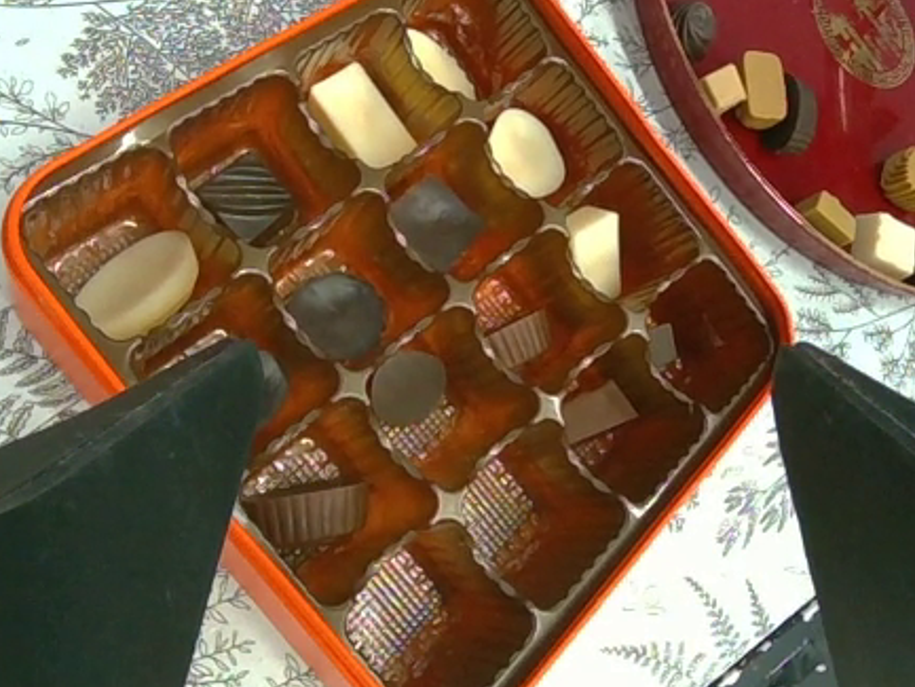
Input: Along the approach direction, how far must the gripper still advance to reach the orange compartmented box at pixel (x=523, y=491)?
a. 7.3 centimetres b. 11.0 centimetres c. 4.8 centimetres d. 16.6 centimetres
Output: c
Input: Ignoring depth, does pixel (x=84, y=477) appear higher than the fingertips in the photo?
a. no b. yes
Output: a
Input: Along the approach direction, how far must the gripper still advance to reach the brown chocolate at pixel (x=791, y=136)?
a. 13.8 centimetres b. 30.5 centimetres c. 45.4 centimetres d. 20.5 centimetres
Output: d
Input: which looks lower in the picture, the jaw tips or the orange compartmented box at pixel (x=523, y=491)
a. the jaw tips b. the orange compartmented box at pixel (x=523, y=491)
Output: b
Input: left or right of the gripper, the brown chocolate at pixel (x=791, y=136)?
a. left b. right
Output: b
